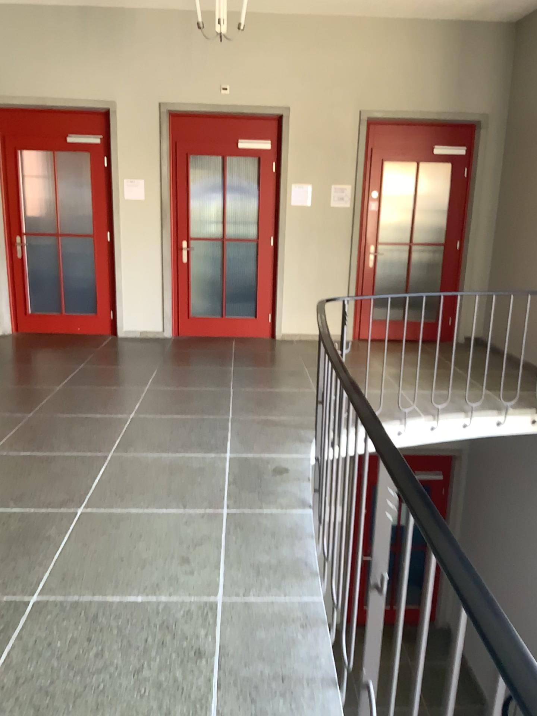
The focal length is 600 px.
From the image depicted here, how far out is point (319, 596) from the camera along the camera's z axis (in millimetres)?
2295

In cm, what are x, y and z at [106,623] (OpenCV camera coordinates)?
(-57, 94, 211)

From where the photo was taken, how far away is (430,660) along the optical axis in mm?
1054

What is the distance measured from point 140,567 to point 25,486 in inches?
39.8

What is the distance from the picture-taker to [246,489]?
3.16 metres

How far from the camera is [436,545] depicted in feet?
3.52

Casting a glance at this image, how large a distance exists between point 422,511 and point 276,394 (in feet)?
11.6

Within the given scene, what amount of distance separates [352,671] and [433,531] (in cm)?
79

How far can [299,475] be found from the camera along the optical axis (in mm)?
3330

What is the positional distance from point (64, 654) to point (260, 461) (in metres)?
1.71

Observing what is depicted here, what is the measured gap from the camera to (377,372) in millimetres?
4457

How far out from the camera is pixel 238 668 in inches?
76.2

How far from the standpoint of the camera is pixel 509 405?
468cm

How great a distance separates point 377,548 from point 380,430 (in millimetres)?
291

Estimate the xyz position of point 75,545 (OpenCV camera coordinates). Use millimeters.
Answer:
(-834, 814, 2582)

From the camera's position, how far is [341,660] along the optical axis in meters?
1.88

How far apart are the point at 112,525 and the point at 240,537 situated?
0.60m

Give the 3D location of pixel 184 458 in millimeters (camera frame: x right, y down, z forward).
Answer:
(-498, 602, 3518)
